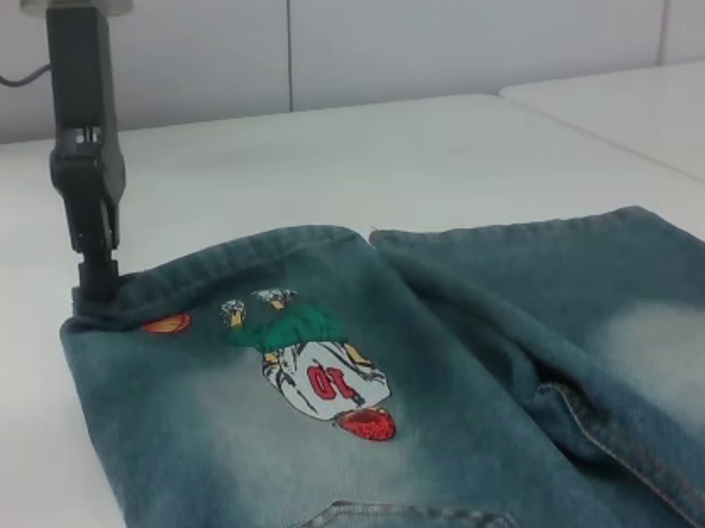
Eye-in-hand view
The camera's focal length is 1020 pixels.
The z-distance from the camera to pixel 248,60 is 923 mm.
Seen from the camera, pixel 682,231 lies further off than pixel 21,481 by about 238 mm.
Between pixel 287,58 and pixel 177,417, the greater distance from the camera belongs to pixel 287,58.
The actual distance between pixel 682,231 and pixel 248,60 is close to 430 mm.
